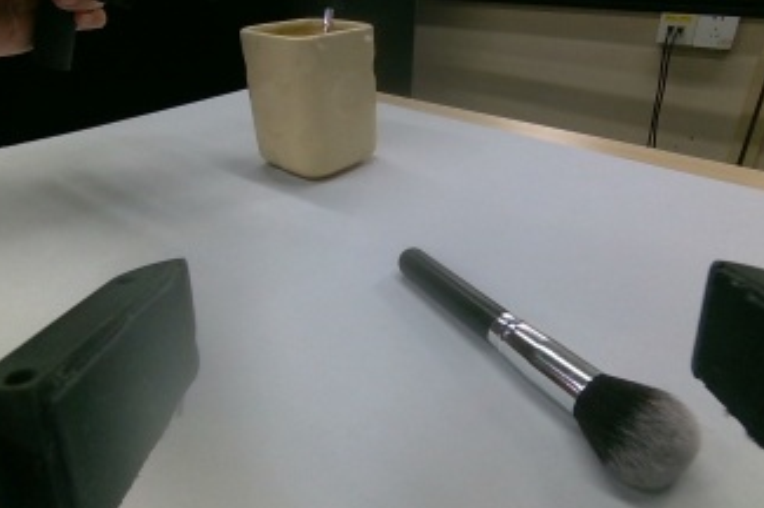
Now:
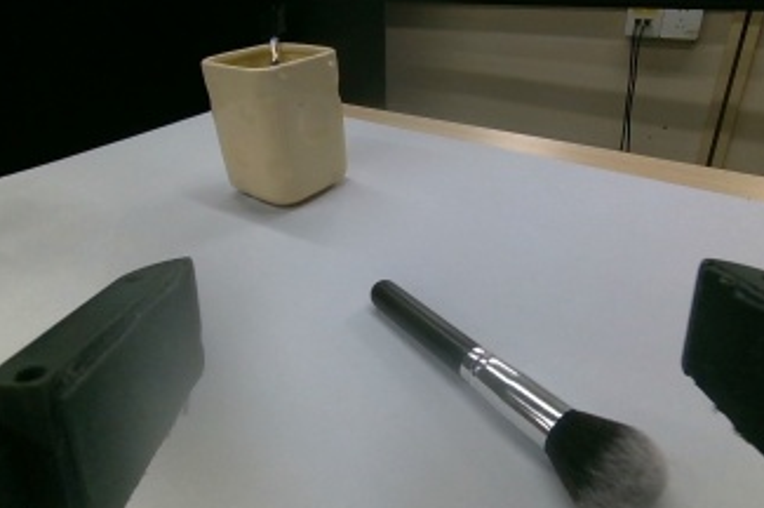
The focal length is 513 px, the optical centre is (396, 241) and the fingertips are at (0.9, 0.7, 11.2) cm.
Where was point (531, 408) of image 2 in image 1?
[562, 373]
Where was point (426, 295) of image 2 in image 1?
[453, 265]
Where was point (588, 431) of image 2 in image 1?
[621, 394]
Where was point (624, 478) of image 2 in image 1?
[657, 438]
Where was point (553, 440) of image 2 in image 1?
[583, 403]
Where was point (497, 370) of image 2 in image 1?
[526, 335]
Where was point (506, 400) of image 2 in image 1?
[535, 365]
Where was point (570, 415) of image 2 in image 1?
[600, 379]
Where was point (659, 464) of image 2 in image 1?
[693, 427]
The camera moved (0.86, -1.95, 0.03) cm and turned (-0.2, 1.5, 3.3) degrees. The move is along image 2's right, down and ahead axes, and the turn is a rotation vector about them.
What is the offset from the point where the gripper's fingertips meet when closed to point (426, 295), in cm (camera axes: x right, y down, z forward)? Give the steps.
Match in image 1: (453, 265)
Lens distortion: small
Corrected for the turn = (453, 265) rotated by (0.2, -1.5, -3.3) degrees = (441, 260)
Shift in y = 260 - 295 = -35 px
Pixels from centre = 260 - 241 = 19 px
Depth = (focal length * move down - pixels from centre * move ahead) / shift = (513 * (-1.95) - 19 * 0.03) / (-35) = (-1000.35 - 0.57) / (-35) = -1000.92 / (-35) = 28.6 cm
Right of the camera = (x - centre x) * depth / focal length = (426 - 396) * 28.6 / 513 = 1.7 cm
Down from the camera = (y - centre y) * depth / focal length = (295 - 241) * 28.6 / 513 = 3.0 cm
Offset = (right, down, depth) - fingertips = (1.7, 3.0, 28.6) - (0.9, 0.7, 11.2) = (0.8, 2.3, 17.4) cm
Between the fingers? no
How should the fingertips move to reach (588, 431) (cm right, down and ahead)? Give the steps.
Match in image 1: (621, 394)
Lens distortion: small
Corrected for the turn = (621, 394) rotated by (0.2, -1.5, -3.3) degrees = (613, 378)
Shift in y = 378 - 431 = -53 px
Pixels from centre = 378 - 241 = 137 px
Depth = (focal length * move down - pixels from centre * move ahead) / shift = (513 * (-1.95) - 137 * 0.03) / (-53) = (-1000.35 - 4.11) / (-53) = -1004.46 / (-53) = 19.0 cm
Right of the camera ≈ 7.2 cm
Down from the camera ≈ 7.1 cm
Offset = (right, down, depth) - fingertips = (7.2, 7.1, 19.0) - (0.9, 0.7, 11.2) = (6.3, 6.4, 7.8) cm
Between the fingers? no
